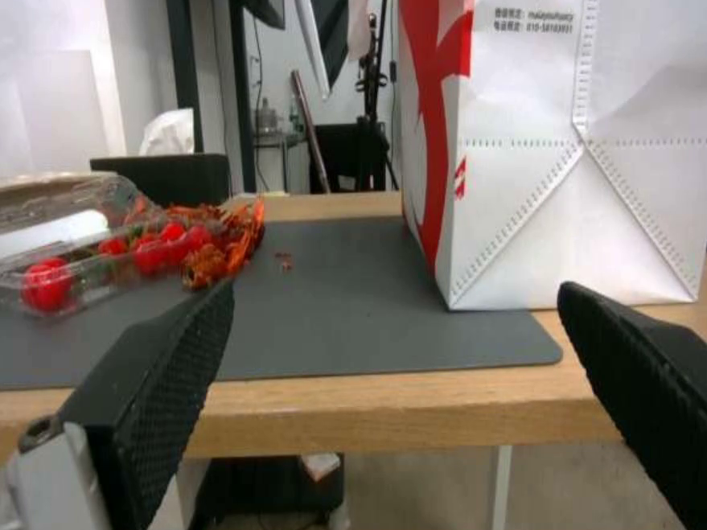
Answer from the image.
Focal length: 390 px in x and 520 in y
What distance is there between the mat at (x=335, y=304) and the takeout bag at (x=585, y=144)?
7.9 inches
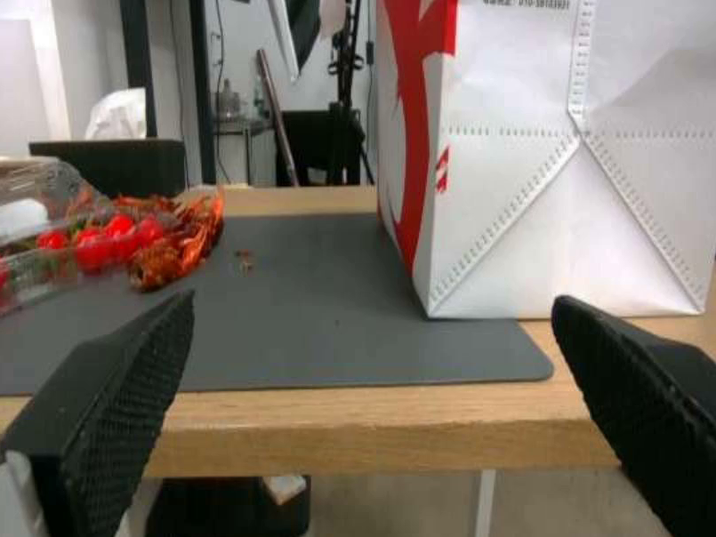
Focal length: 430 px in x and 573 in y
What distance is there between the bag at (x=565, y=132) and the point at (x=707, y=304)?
5.9 inches
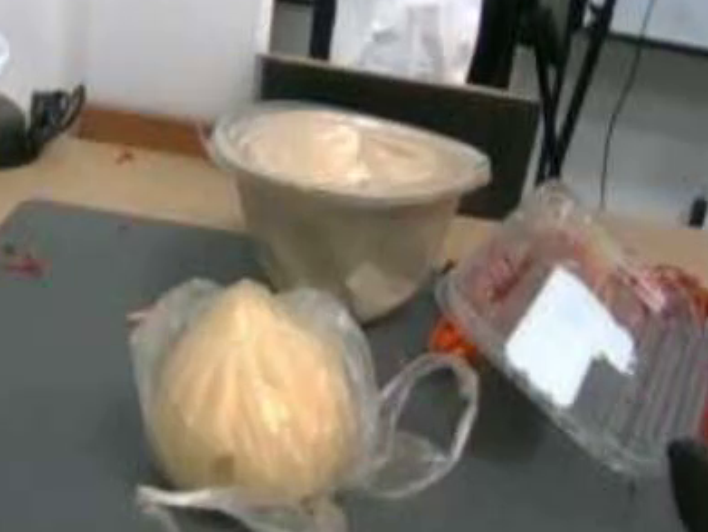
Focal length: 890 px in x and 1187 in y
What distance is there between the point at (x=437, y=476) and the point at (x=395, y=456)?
0.8 inches
